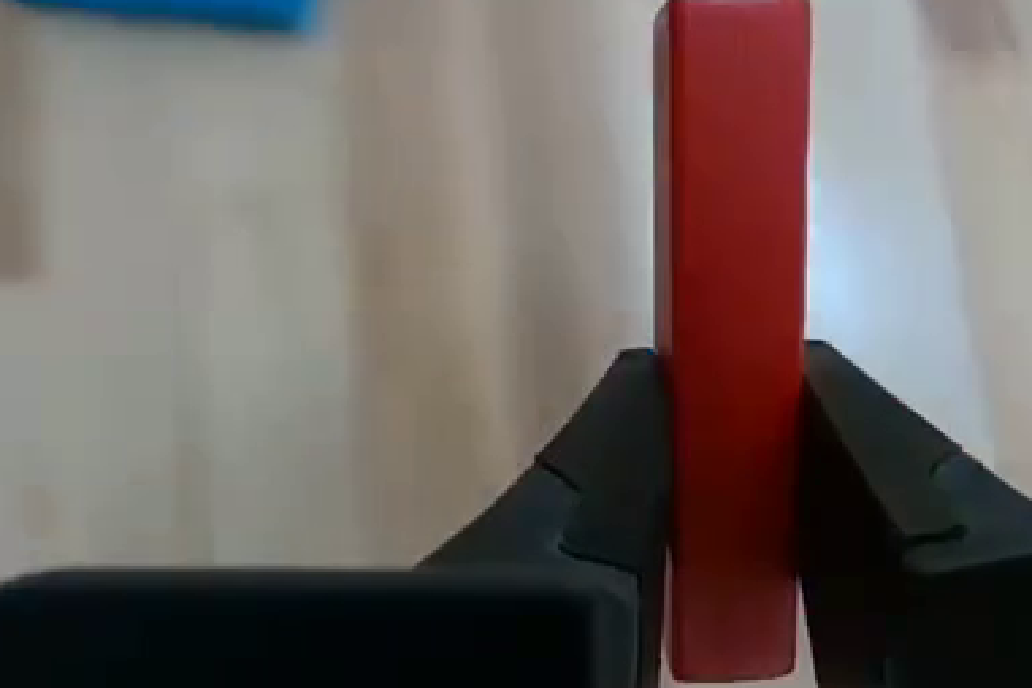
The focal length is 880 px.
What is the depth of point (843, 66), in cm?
26.1
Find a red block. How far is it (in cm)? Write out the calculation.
Location: (732, 155)
Opposite edges: (656, 337), (803, 337)
Span in the image = 803 − 656 = 147 px
True span ≈ 1.5 cm
Depth = focal length × true span ÷ span in the image = 880 × 1.5 ÷ 147 = 9.0 cm
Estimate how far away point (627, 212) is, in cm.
25.3
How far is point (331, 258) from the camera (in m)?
0.251
